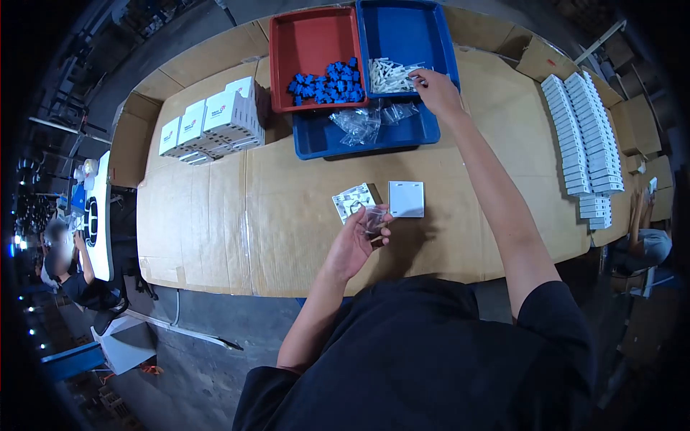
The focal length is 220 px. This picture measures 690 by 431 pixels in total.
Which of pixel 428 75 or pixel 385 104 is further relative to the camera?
pixel 385 104

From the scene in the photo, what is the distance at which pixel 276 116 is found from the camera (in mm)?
545

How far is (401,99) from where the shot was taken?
1.695ft

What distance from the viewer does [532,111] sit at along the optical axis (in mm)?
485

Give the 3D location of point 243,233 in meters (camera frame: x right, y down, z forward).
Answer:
(-0.289, 0.032, 0.546)

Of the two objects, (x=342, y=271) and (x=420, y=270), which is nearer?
(x=342, y=271)

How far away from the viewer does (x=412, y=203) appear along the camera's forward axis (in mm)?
514

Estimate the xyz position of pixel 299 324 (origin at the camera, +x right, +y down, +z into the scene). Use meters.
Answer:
(-0.103, 0.207, 0.405)

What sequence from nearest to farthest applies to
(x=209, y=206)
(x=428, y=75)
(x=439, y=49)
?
(x=428, y=75) < (x=439, y=49) < (x=209, y=206)

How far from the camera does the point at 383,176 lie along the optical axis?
20.89 inches

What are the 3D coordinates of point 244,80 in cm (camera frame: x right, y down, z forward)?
(-28.2, -37.4, 45.1)

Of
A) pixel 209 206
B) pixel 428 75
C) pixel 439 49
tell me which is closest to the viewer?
pixel 428 75

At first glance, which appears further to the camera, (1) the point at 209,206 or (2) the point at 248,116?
(1) the point at 209,206

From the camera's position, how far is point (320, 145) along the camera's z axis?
1.752 feet

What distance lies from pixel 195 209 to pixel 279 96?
41.6 cm

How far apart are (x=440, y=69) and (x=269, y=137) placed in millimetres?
498

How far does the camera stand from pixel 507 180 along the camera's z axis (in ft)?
1.08

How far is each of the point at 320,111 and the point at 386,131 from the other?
0.18 m

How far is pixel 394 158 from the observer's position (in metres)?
0.54

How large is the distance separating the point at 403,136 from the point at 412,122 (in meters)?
0.05

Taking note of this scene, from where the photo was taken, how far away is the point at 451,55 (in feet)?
1.29

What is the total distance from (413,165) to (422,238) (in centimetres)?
18.4

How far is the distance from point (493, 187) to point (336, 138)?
380mm
